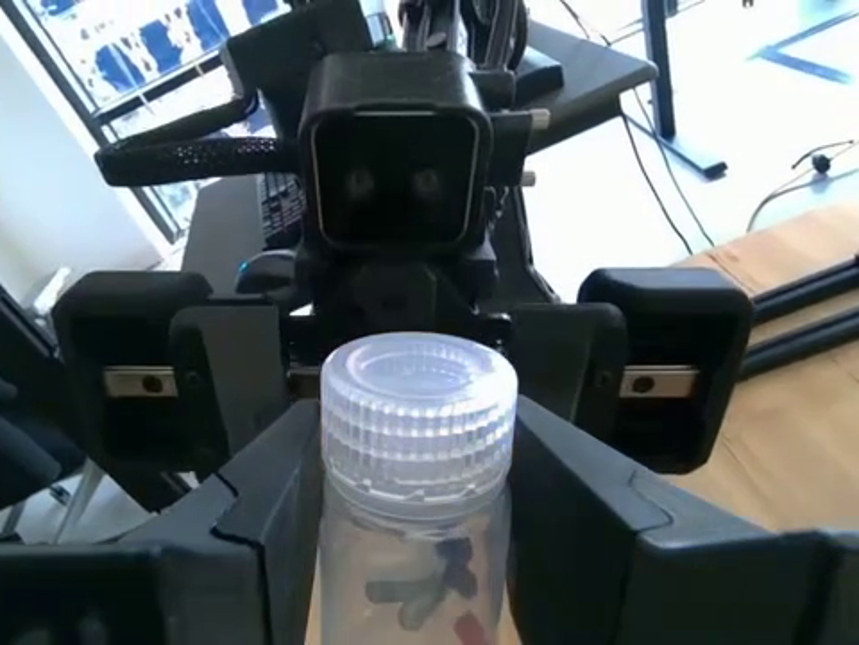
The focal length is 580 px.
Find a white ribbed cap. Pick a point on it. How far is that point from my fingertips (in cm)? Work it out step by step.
Where the fingertips would meet: pixel (413, 421), depth ~ 10.9 cm
White ribbed cap: pixel (416, 387), depth ~ 8.6 cm
Forward = object depth - fingertip depth = 8.6 - 10.9 = -2.3 cm
Right of the fingertips ~ -0.2 cm
Down from the fingertips ~ -0.9 cm
Straight-line distance = sqrt(forward**2 + right**2 + down**2) = sqrt((-2.3)**2 + (-0.2)**2 + (-0.9)**2) = 2.5 cm
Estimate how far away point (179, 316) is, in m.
0.141
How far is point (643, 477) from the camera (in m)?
0.073
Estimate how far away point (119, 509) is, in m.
1.961
